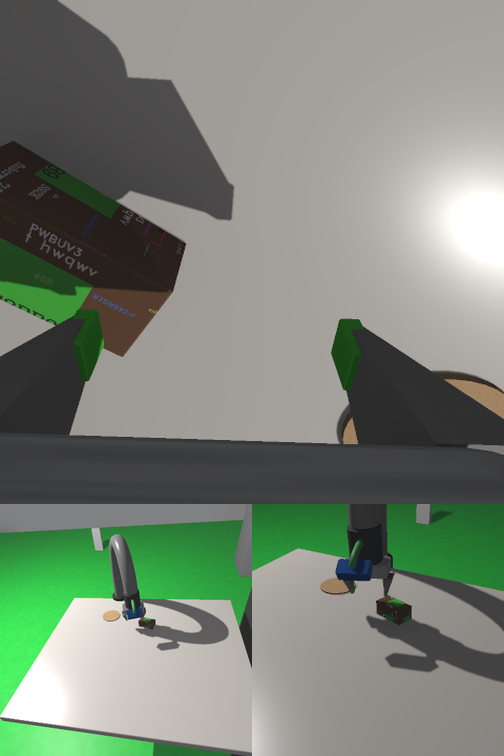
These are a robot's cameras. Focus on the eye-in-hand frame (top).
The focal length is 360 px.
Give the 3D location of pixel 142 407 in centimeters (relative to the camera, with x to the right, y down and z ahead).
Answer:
(-6.3, 9.0, 20.2)

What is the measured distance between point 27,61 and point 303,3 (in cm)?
8.8

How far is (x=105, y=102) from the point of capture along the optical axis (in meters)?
0.118

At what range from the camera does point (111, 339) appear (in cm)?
12.8

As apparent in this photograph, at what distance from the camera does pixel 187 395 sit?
196 millimetres

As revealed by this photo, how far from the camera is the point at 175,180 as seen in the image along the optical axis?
0.436ft

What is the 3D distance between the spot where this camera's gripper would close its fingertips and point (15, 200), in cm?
7.3

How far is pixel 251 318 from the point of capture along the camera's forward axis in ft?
0.553

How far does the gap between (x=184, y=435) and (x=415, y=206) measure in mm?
181

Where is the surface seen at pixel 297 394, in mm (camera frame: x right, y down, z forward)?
(24, 77, 197)

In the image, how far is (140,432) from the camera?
0.213 m

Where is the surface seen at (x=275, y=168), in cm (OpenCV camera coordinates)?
(0.8, -3.1, 13.2)

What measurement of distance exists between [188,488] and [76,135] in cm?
12.0

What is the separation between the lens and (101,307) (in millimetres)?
120

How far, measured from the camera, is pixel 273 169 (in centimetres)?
13.2

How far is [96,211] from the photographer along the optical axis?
0.404 ft

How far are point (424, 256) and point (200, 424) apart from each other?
153 mm

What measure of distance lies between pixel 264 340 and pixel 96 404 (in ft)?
0.354

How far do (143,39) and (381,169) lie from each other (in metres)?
0.092
